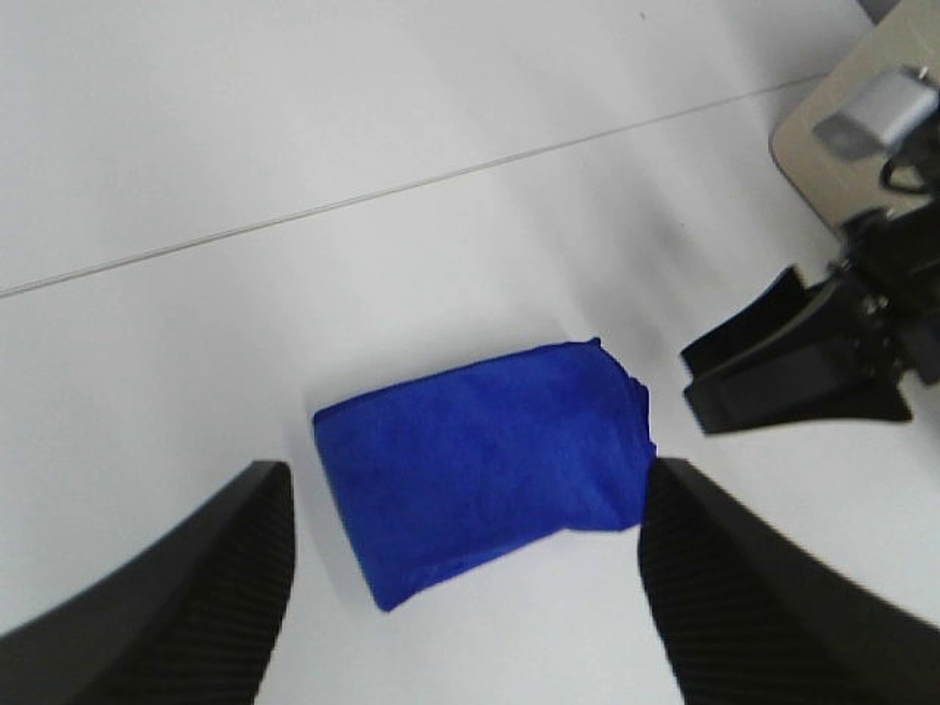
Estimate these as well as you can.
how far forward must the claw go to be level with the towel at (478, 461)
about 22.2 cm
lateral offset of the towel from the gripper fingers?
right 0.9 cm
